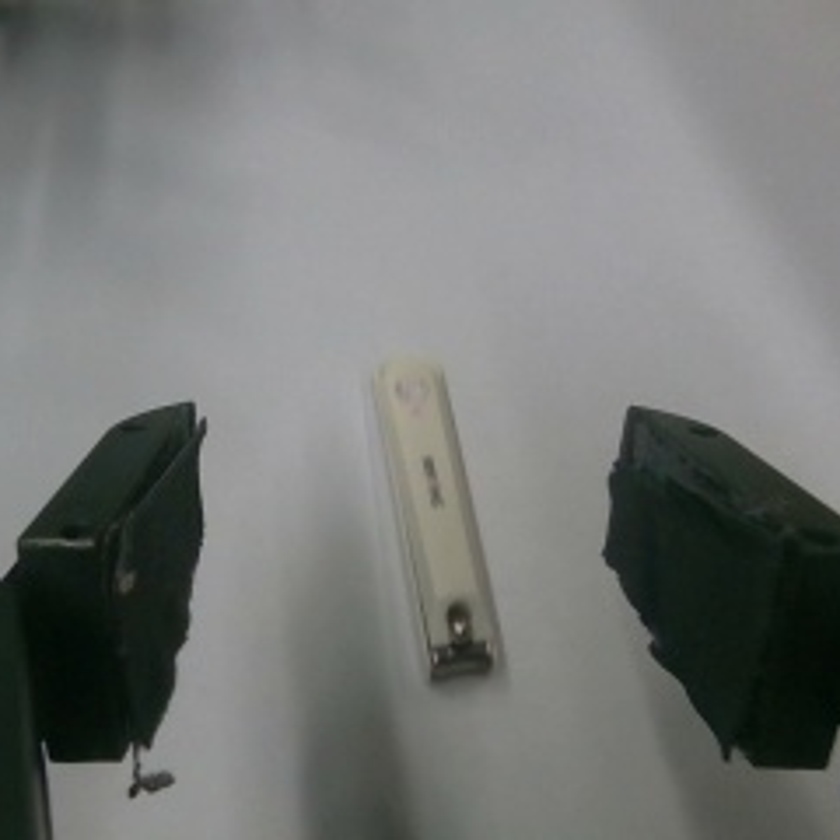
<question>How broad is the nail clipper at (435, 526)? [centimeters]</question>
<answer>around 1.5 centimeters</answer>
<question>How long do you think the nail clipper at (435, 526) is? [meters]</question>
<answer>around 0.069 meters</answer>
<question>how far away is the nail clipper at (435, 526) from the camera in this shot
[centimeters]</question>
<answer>around 14.7 centimeters</answer>
